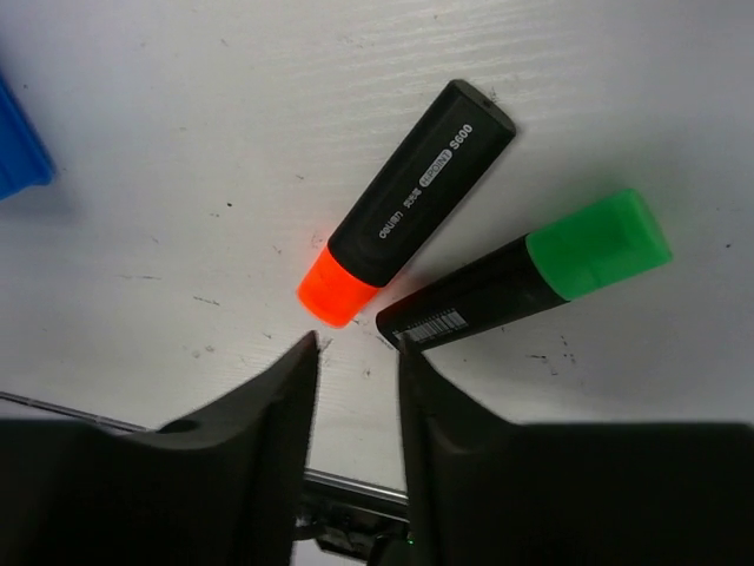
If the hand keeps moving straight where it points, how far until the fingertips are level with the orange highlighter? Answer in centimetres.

3.2 cm

